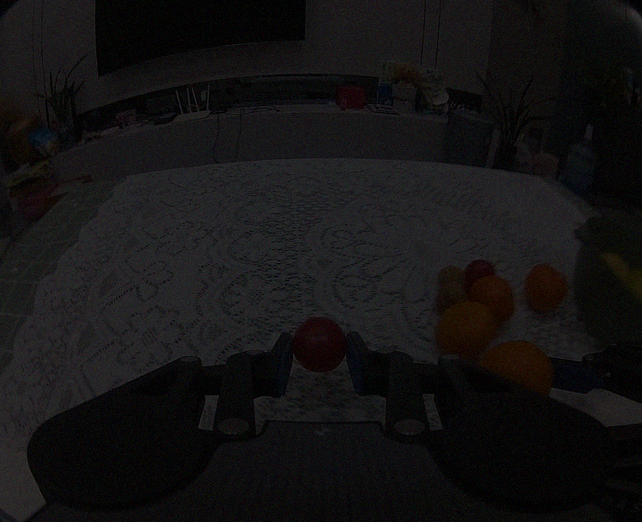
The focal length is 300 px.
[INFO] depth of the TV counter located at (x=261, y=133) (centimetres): 139.2
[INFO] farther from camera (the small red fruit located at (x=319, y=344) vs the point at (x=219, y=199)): point at (x=219, y=199)
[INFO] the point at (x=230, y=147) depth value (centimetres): 141.2
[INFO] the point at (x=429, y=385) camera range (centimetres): 9.0
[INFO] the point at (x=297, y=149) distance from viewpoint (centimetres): 147.2
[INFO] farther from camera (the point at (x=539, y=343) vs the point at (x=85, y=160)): point at (x=85, y=160)
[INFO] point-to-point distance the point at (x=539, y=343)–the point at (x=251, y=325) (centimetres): 25.1
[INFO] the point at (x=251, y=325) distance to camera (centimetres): 22.7
